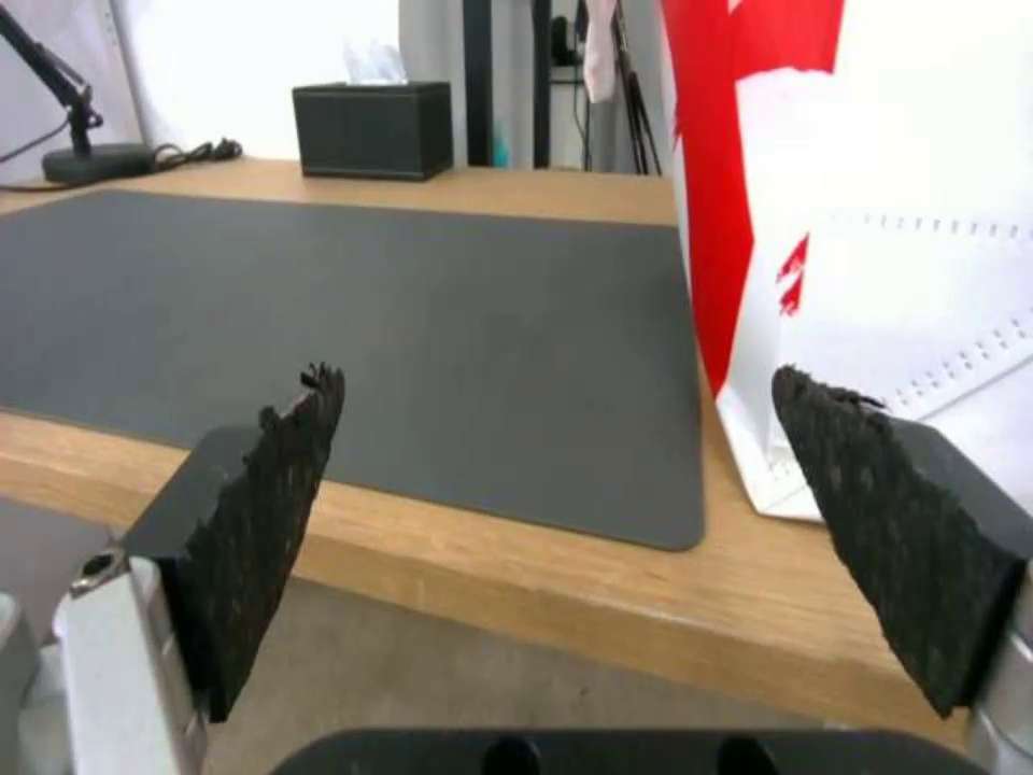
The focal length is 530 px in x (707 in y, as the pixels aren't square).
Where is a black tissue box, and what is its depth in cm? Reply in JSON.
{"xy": [356, 130], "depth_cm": 75.6}
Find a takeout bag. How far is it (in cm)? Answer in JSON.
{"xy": [851, 136], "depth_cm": 19.7}
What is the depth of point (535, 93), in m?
1.413
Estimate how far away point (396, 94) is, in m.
0.723
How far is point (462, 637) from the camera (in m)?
1.254
